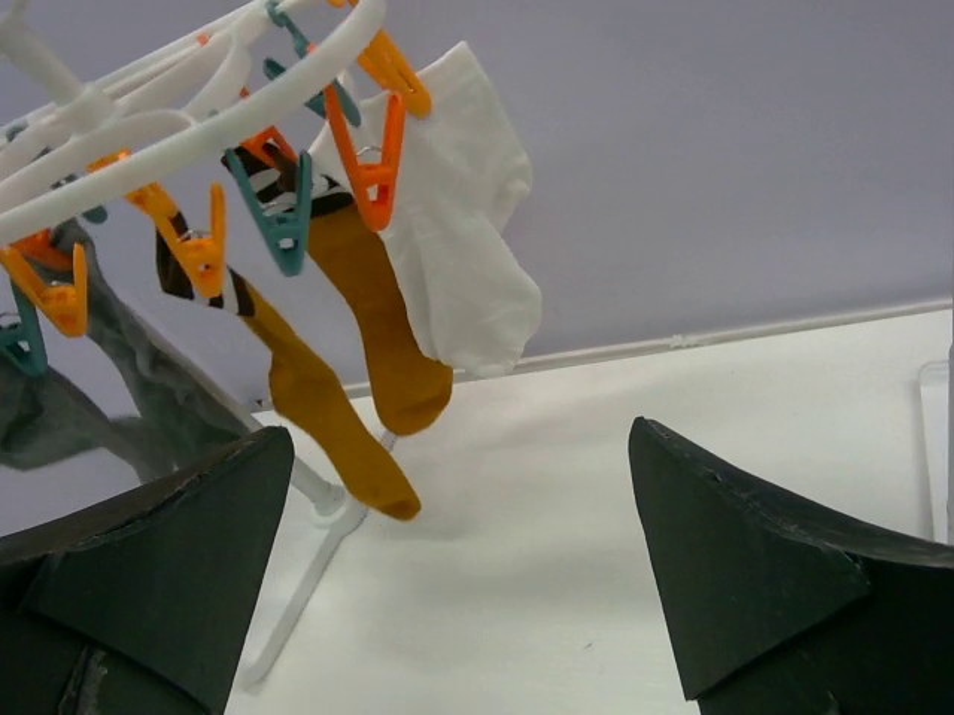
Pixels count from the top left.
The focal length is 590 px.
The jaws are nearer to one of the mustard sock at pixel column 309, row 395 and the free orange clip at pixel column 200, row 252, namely the free orange clip.
